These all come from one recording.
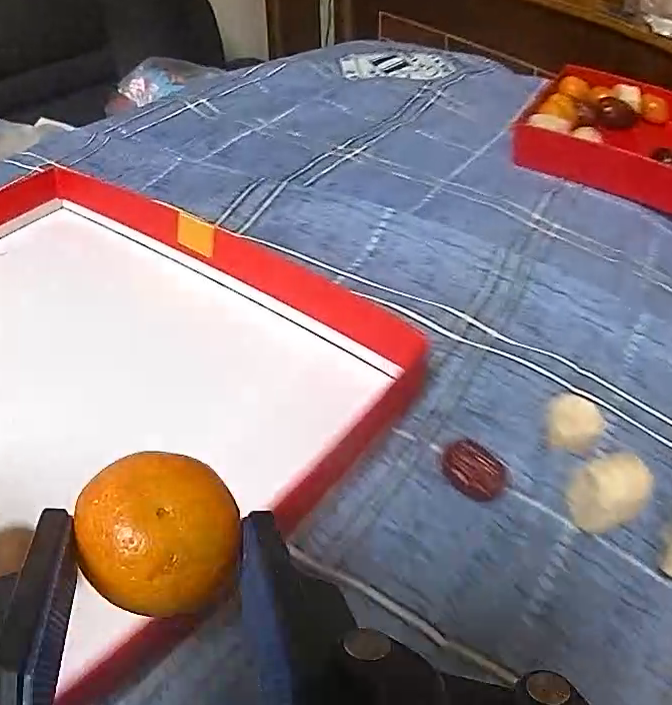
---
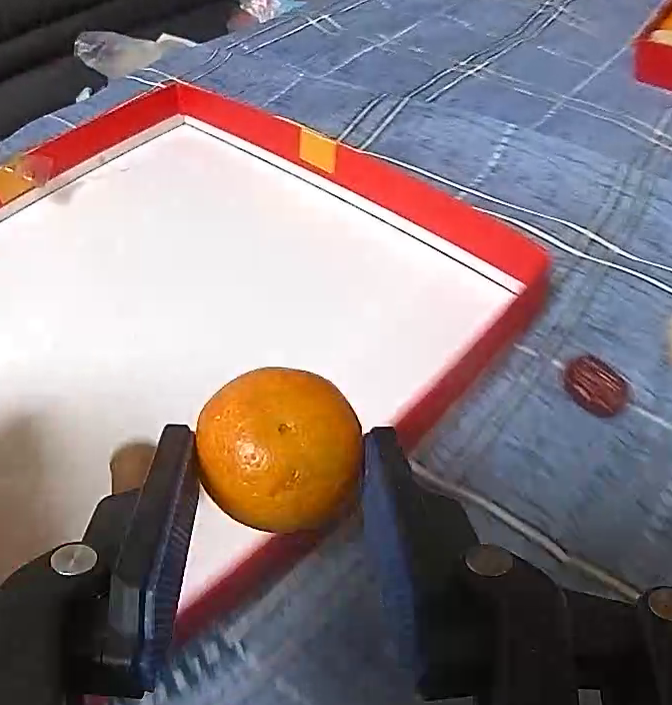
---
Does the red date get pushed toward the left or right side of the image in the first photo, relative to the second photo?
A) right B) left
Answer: B)
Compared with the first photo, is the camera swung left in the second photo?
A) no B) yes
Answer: B)
